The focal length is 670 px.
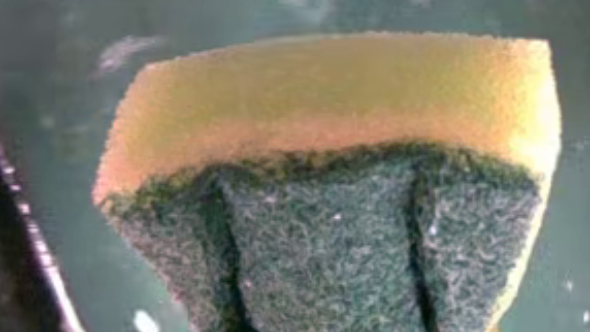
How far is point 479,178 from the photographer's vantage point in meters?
0.070

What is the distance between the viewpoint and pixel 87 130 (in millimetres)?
183

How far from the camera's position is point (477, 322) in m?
0.086

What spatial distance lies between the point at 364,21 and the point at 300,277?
0.307 feet

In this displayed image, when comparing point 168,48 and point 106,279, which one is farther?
point 106,279

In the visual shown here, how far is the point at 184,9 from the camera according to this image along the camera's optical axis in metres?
0.166

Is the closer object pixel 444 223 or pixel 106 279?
pixel 444 223

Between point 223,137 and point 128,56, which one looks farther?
point 128,56

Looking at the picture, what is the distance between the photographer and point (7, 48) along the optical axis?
0.177 metres

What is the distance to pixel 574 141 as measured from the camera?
0.163 m

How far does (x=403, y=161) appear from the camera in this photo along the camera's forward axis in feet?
0.232

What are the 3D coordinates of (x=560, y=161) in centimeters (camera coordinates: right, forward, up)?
(6.8, 16.5, 0.1)

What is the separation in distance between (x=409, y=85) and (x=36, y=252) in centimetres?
15.5

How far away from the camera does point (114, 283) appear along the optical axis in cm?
20.1

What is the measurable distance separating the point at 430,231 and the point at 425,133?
12 mm

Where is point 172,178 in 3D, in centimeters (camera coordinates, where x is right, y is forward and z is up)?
(-1.3, 7.4, -0.1)

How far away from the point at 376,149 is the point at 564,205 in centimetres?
11.8

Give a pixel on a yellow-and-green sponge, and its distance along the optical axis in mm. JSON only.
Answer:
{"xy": [343, 137], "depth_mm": 71}
